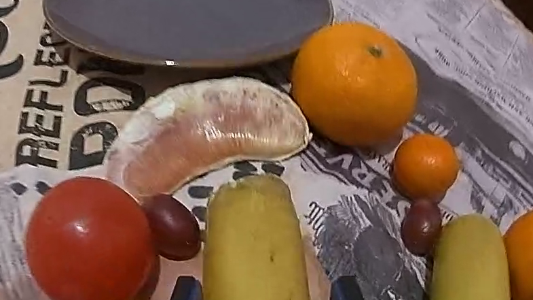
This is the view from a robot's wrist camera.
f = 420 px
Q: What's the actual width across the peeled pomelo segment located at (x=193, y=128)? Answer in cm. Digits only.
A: 4
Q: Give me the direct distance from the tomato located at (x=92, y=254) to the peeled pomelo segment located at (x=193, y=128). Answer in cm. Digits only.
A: 8
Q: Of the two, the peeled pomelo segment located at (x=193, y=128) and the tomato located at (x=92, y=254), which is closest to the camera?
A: tomato
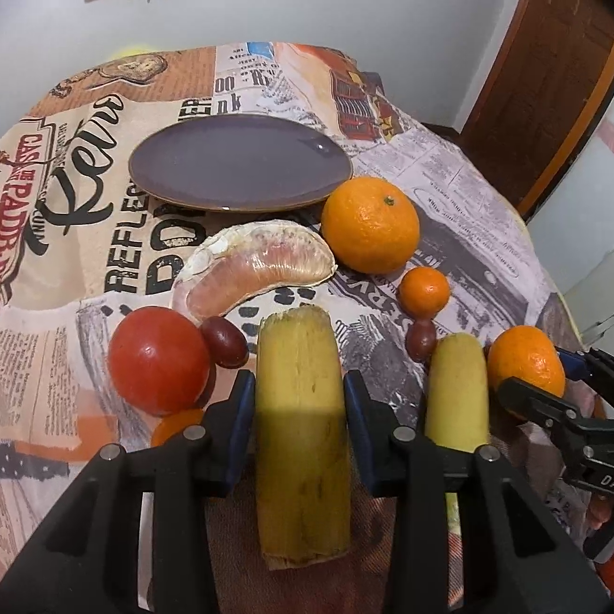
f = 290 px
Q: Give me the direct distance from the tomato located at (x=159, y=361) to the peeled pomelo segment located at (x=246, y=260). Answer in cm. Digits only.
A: 8
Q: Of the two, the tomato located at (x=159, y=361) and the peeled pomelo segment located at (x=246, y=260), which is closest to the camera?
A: tomato
